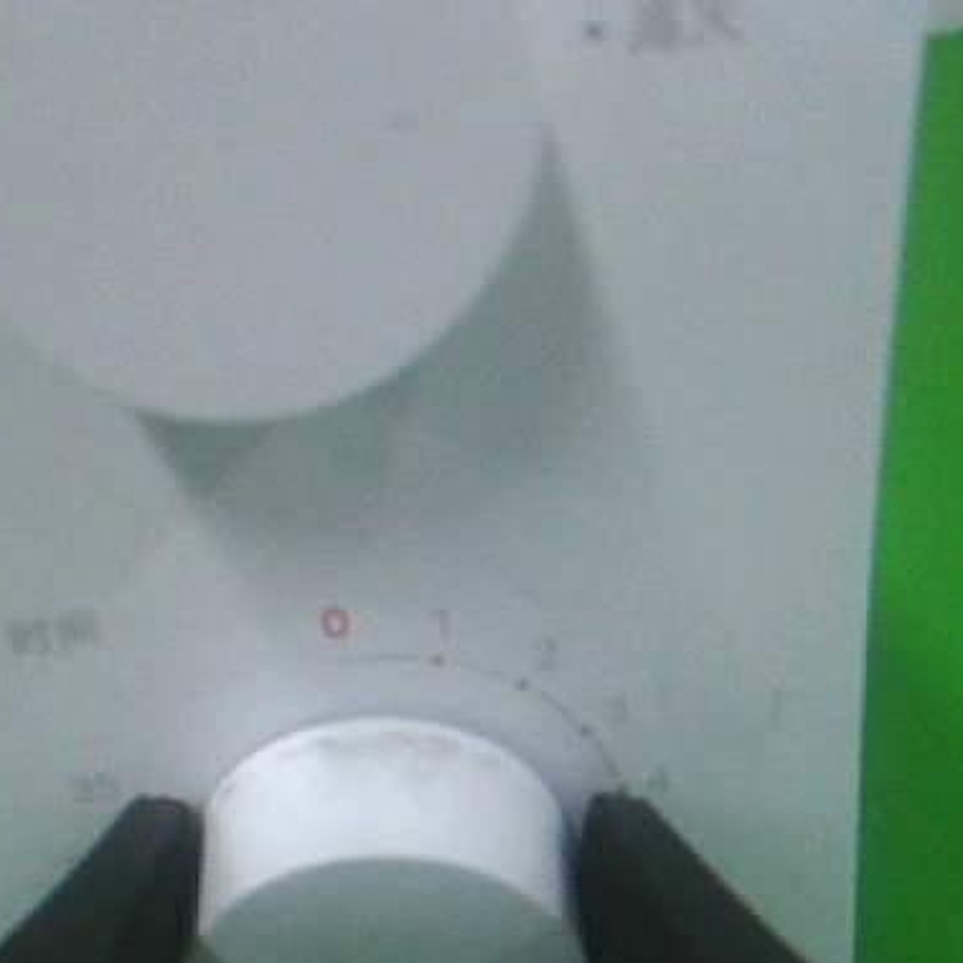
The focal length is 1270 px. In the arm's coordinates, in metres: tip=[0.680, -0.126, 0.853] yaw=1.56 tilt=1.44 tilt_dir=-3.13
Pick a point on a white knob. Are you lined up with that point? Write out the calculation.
White knob: pixel (229, 204)
Going straight down, the gripper lands at: (381, 894)
Offset right in the picture ≈ 0.002 m
Offset up in the picture ≈ -0.011 m (measured in the arm's xy plane; from this camera angle, the point appears above the landing spot)
Picture right, in the arm's axes = (cos(yaw), sin(yaw)) = (cos(1.56), sin(1.56)) = (0.011, 1.000)
Picture up, in the arm's axes = (-sin(yaw), cos(yaw)) = (-1.000, 0.011)
Move = offset right × picture right + offset up × picture up = 0.002 × (0.011, 1.000) + (-0.011) × (-1.000, 0.011) = (0.011, 0.002) m
New position = tip + move = (0.680, -0.126) + (0.011, 0.002) = (0.691, -0.124) m
Length of the move = √(0.011² + 0.002²) = 0.011 m
Lined up (within 0.02 m)? 0.011 < 0.02, so yes
